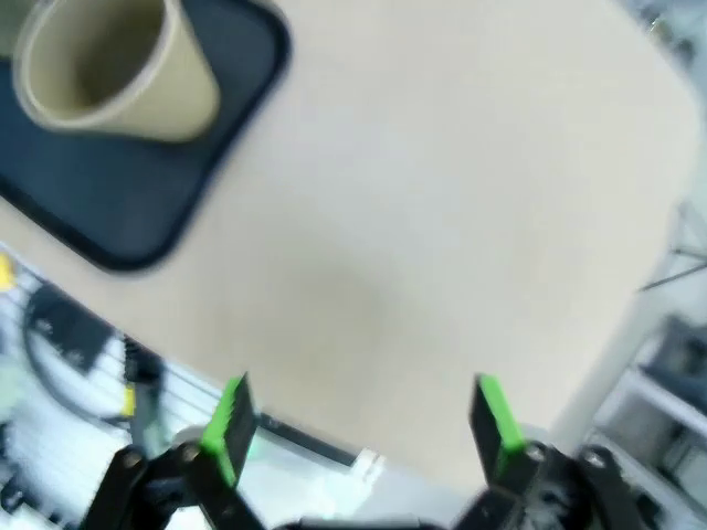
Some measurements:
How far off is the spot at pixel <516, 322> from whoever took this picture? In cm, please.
36.7 centimeters.
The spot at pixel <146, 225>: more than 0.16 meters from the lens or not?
Yes.
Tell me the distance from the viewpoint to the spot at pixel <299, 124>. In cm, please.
30.1 centimeters.
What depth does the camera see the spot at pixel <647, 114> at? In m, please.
0.346 meters.
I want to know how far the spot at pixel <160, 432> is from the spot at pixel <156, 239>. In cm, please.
30.1 centimeters.
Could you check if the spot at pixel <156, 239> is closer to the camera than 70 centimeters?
Yes.
